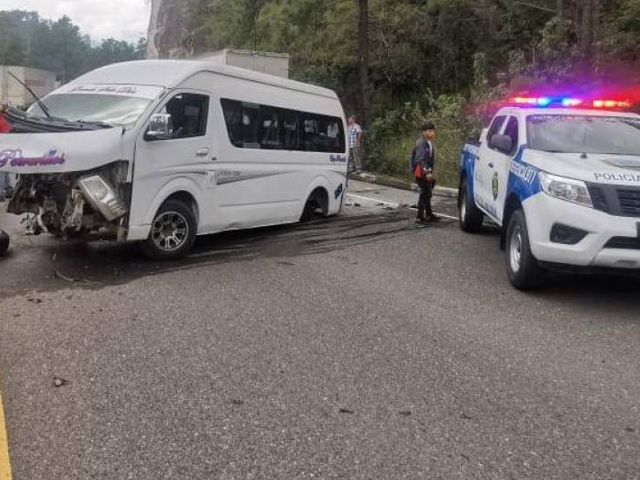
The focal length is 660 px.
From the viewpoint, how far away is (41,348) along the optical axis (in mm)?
4765

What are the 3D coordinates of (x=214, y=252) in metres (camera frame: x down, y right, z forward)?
(0.16, -1.31, 8.26)

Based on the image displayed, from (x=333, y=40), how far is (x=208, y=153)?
20.9 m

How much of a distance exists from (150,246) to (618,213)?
4859 millimetres

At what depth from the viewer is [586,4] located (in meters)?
16.9

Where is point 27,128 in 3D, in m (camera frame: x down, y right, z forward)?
(-1.19, -3.11, 7.08)

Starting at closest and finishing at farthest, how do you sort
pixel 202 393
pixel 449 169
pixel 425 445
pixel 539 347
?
pixel 425 445 → pixel 202 393 → pixel 539 347 → pixel 449 169

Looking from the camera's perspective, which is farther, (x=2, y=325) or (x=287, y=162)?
(x=287, y=162)

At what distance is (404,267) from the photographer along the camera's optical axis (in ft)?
25.2

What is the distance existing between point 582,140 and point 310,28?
1502 cm

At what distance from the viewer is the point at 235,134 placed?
834cm

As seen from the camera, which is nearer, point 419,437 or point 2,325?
point 419,437

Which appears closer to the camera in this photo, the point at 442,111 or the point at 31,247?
the point at 31,247

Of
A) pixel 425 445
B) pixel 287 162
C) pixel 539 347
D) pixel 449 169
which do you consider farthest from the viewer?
pixel 449 169

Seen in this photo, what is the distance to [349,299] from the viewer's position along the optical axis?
20.5 feet

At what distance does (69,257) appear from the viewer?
7634mm

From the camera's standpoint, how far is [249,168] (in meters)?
8.67

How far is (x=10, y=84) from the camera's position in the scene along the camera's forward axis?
116 ft

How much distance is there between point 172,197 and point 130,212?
0.68 meters

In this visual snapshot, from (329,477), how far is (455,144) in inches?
619

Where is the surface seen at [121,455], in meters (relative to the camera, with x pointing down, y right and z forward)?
(1.07, -0.98, 3.33)

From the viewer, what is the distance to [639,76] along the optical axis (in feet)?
62.4

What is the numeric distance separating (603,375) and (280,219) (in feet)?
19.3
